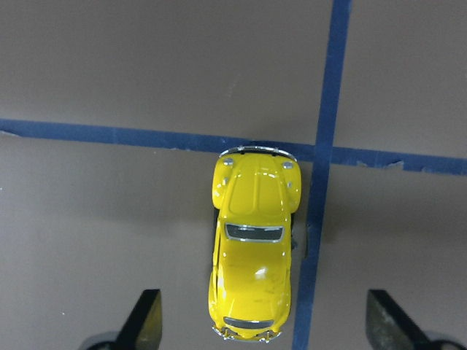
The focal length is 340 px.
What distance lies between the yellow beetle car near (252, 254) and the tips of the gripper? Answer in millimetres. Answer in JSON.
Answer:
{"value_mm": 20}
